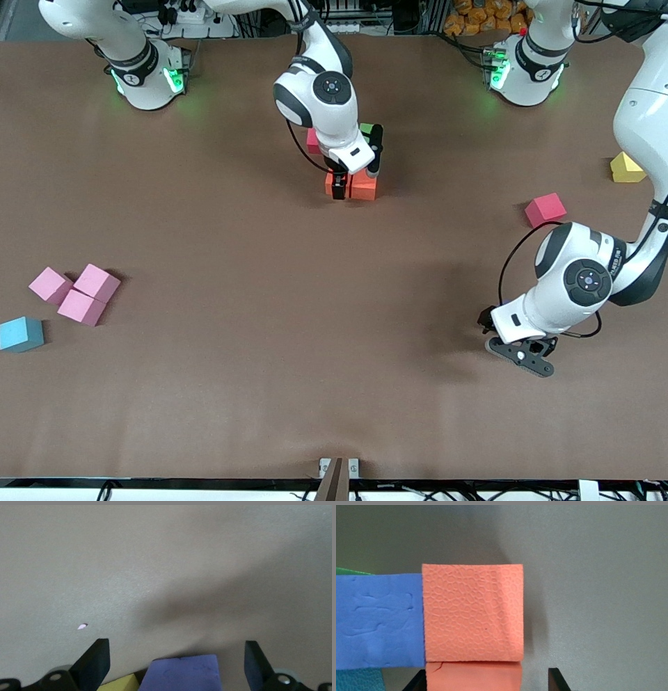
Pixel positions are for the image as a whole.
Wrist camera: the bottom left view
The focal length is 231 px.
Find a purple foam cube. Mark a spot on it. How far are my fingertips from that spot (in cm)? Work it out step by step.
Where the fingertips would meet: pixel (177, 652), depth ≈ 16.4 cm
Purple foam cube: pixel (178, 681), depth ≈ 16.9 cm
Ahead = object depth - fingertip depth = 16.9 - 16.4 = 0.5 cm
Right of the fingertips ≈ 0.0 cm
Down from the fingertips ≈ 2.3 cm
Distance = sqrt(ahead^2 + right^2 + down^2) = sqrt(0.5^2 + 0.0^2 + 2.3^2) = 2.4 cm
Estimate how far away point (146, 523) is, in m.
0.202
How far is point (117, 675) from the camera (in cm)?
21.0
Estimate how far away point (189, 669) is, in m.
0.185
